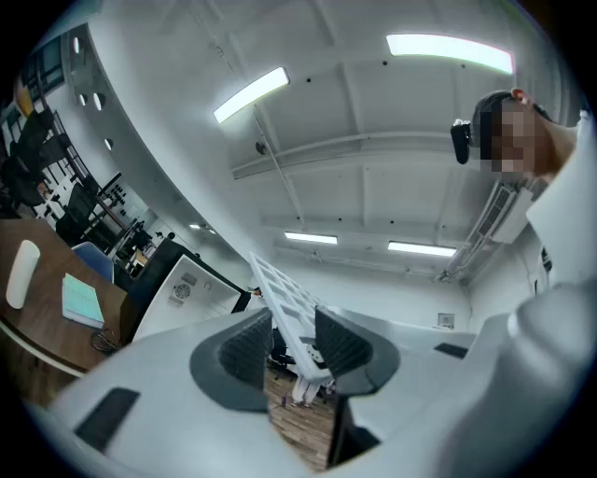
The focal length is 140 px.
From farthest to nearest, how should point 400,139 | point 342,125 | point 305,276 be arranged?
point 305,276 > point 342,125 > point 400,139

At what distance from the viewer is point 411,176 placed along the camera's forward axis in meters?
1.637

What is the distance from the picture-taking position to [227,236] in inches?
118.15

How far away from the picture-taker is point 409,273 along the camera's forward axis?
8.770ft

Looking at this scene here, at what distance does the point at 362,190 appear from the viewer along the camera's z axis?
2.197 metres

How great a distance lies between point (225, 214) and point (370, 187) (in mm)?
2928

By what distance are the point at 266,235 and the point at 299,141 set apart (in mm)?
2670

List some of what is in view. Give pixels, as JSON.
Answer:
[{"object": "shelf", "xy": [284, 304]}]

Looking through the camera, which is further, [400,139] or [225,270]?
[225,270]

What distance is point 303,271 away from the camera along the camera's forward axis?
3831 mm

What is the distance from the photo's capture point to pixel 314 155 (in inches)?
80.71

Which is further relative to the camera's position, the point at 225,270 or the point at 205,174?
the point at 225,270

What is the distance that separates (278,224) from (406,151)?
118.90 inches

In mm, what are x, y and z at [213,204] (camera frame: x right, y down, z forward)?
(-1762, -701, 2640)

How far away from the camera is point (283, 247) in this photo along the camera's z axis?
4101mm

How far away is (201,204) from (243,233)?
122.3 centimetres

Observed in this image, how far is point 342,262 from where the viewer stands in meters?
3.489

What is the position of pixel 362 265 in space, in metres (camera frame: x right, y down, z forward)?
(1.590, 0.668, 3.261)
